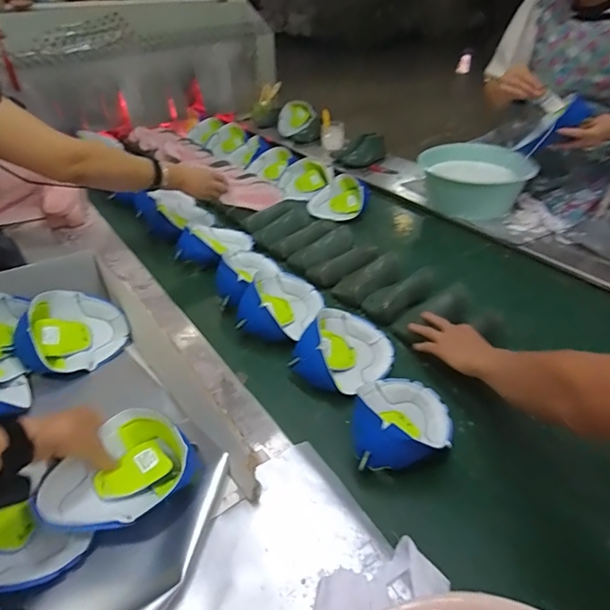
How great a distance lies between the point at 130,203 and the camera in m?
1.354

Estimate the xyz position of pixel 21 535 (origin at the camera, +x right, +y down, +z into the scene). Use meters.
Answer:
(-0.326, 0.266, 0.517)

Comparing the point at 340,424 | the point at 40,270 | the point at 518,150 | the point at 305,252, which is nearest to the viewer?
the point at 340,424

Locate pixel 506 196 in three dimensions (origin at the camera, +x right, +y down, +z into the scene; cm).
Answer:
(55.6, -29.9, 124.0)

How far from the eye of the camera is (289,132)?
1.871 metres

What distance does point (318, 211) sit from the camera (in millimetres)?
1350

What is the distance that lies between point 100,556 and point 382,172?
1.405 meters

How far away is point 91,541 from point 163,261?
74.1 cm

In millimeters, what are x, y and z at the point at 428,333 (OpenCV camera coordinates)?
(222, 52, 807)

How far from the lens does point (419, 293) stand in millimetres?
956

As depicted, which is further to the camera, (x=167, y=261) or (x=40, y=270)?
(x=167, y=261)

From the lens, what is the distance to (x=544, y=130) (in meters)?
1.128

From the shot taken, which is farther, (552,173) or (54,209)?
(552,173)

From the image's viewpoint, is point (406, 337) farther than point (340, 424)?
Yes

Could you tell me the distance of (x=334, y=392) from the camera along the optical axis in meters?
0.741

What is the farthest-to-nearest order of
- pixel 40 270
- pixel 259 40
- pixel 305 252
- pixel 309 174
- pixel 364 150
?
1. pixel 259 40
2. pixel 364 150
3. pixel 309 174
4. pixel 305 252
5. pixel 40 270

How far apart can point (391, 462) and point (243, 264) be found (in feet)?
1.884

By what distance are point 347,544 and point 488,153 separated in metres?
1.208

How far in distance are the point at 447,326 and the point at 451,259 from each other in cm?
36.0

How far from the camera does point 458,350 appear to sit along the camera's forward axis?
2.355 ft

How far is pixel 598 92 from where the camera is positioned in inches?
46.46

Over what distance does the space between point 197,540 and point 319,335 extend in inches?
14.47

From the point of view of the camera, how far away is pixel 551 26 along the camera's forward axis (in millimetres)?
1244
